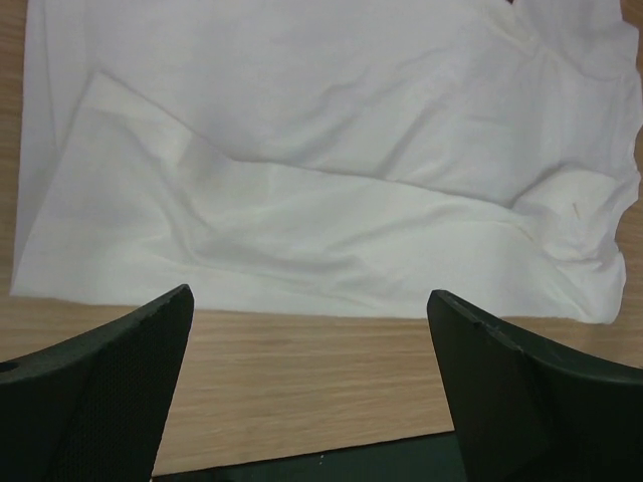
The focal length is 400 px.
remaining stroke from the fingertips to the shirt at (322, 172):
18.5 cm.
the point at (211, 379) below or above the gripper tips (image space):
Below.
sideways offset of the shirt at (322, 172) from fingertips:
0.4 cm to the right.
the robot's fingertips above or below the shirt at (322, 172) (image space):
Below.
